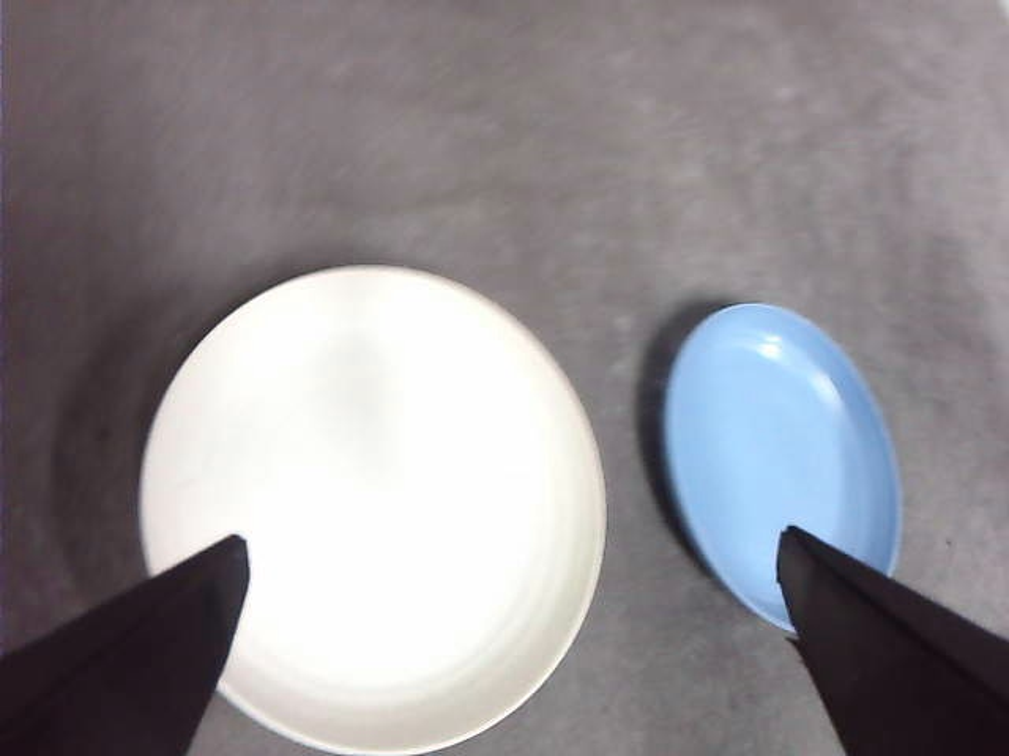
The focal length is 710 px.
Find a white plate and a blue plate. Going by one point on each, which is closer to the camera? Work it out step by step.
White plate: pixel (374, 501), depth ≈ 32.0 cm
Blue plate: pixel (779, 457), depth ≈ 45.8 cm
Compare the depths: 32.0 < 45.8
Closer: white plate
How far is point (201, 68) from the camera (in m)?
0.34
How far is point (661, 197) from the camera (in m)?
0.48
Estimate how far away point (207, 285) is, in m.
0.31
